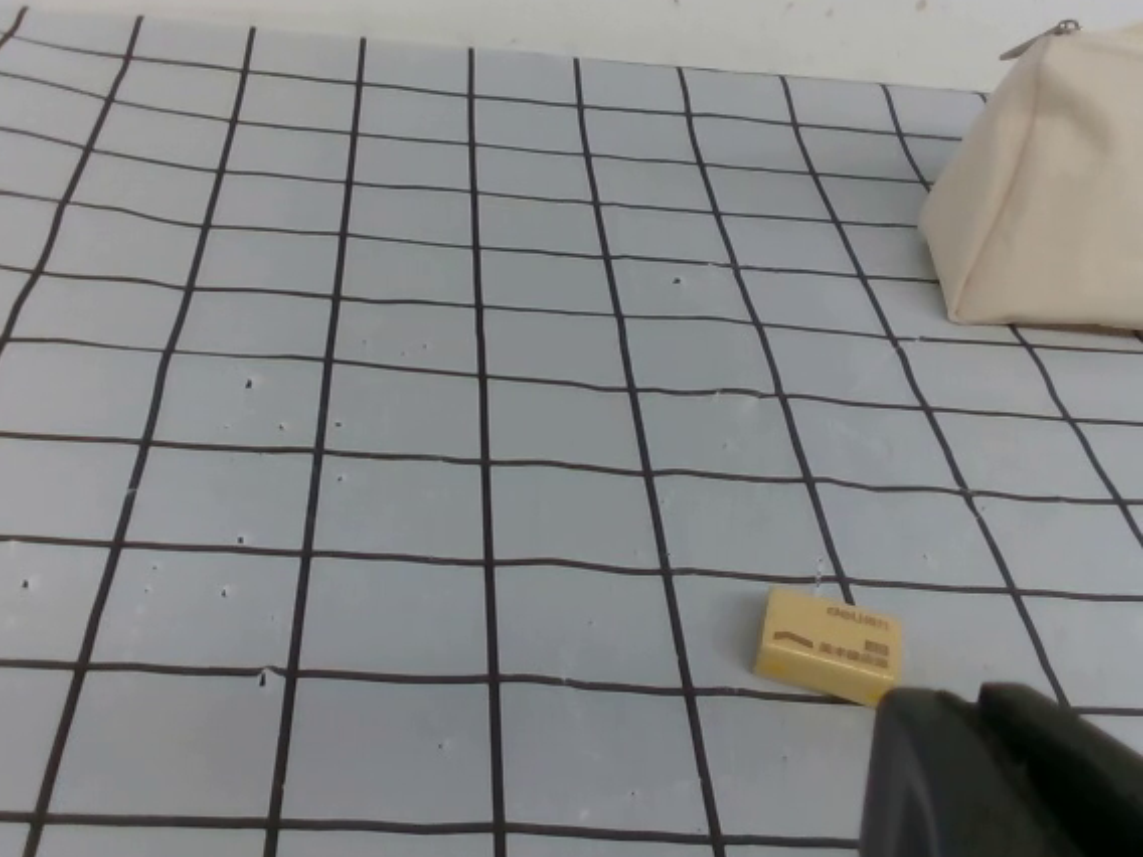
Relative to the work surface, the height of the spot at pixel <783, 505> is 0 millimetres.
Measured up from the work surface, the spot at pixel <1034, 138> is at 66 millimetres.
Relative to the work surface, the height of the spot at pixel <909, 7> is 36 millimetres.
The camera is 232 millimetres above the work surface.
